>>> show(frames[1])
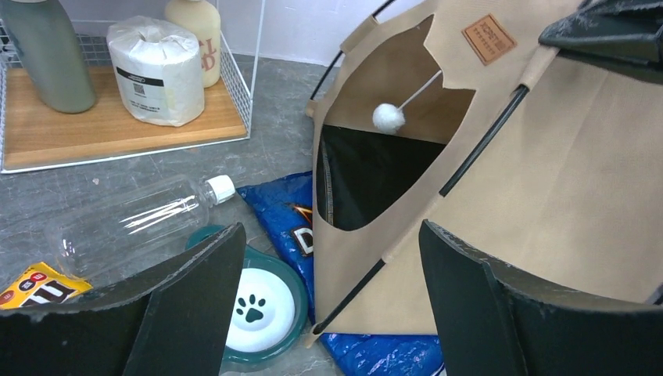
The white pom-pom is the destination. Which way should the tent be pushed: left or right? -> Left.
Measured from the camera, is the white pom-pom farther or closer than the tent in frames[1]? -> Farther.
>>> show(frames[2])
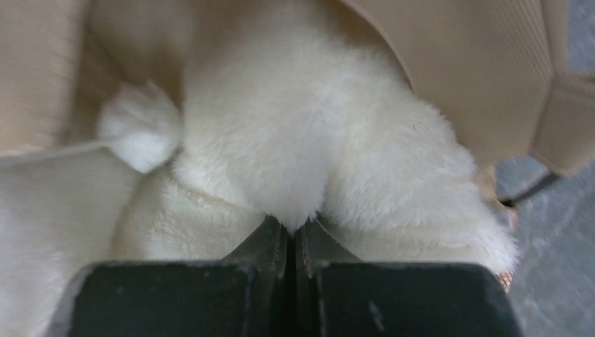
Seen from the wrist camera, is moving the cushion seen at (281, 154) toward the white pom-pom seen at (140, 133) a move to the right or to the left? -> Left.
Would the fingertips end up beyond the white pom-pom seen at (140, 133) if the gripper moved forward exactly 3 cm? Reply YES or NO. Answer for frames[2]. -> YES.
